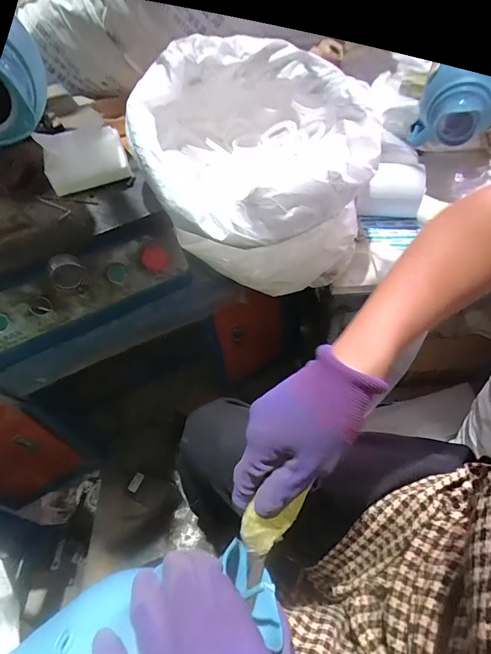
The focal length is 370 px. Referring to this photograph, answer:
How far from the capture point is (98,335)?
622 mm

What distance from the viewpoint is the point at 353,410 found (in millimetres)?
261

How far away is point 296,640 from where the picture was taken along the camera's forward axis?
1.156ft

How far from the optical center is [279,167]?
66.8cm

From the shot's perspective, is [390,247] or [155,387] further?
[155,387]

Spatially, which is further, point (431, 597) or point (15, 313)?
point (15, 313)

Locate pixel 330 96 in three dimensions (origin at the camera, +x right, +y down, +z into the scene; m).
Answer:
(0.128, -0.347, 0.553)

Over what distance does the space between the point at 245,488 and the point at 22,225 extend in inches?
18.30

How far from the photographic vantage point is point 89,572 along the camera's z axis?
91.1 cm

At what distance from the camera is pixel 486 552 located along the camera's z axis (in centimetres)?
22.3

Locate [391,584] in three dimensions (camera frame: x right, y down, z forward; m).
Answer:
(0.148, 0.261, 0.373)

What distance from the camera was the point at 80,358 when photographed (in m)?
0.627

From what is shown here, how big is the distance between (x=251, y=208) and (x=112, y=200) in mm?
230

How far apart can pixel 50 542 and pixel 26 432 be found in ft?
0.878

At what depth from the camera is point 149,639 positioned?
21.3cm

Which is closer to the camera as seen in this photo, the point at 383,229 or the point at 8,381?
the point at 8,381

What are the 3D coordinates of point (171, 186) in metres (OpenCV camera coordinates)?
(-0.093, -0.176, 0.461)

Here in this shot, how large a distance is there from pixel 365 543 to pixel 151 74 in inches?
25.66

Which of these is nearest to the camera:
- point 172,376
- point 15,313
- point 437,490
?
point 437,490

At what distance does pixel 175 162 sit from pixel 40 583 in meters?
0.981

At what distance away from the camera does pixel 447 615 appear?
302 millimetres

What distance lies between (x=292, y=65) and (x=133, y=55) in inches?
20.51

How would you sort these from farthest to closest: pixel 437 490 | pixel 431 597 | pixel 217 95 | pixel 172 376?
pixel 172 376, pixel 217 95, pixel 437 490, pixel 431 597
